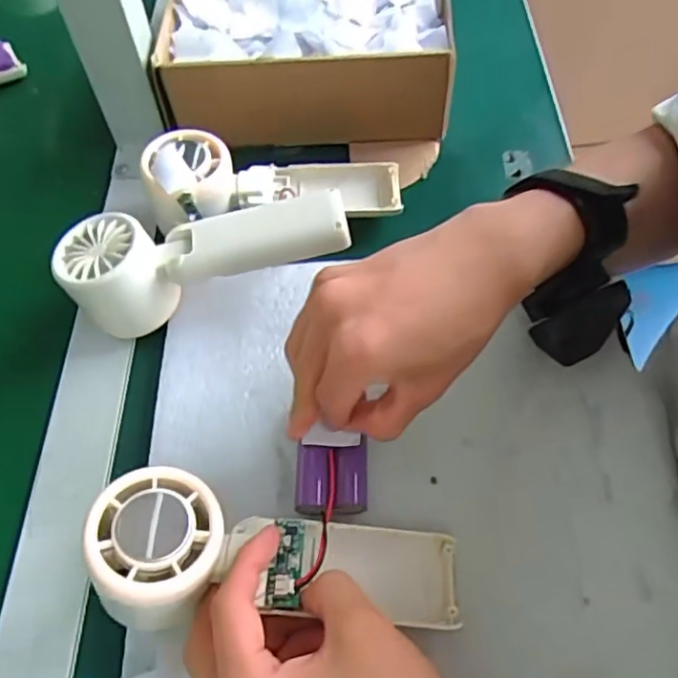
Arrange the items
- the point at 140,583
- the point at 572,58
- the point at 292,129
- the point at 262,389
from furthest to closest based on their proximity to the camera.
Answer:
the point at 572,58
the point at 292,129
the point at 262,389
the point at 140,583

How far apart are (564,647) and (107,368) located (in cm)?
28.5

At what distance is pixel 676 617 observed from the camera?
0.28 m

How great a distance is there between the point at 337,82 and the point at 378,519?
0.933 ft

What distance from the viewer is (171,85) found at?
1.386ft

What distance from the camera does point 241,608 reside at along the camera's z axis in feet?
0.79

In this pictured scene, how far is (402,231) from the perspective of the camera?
1.431 ft

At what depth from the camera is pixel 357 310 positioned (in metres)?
0.26

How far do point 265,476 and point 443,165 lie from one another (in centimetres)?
26.2

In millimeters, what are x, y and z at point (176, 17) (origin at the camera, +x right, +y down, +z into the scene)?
(-116, -229, 445)

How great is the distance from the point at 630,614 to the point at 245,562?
174 millimetres

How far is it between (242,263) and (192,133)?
0.358 feet

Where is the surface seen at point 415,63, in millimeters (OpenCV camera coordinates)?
(50, -180, 408)

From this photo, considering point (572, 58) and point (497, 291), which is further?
point (572, 58)

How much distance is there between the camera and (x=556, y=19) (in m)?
0.85

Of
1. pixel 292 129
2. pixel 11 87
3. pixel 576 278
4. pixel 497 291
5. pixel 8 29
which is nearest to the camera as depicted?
pixel 497 291

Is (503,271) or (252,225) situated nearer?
(503,271)

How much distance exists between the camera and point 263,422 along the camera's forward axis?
1.131 ft

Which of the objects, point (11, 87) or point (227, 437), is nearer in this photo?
point (227, 437)

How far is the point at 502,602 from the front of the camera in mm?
287

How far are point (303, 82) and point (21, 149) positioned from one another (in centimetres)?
29.6

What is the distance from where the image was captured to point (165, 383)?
14.05 inches

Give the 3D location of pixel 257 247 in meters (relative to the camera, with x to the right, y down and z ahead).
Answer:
(-0.046, -0.051, 0.349)
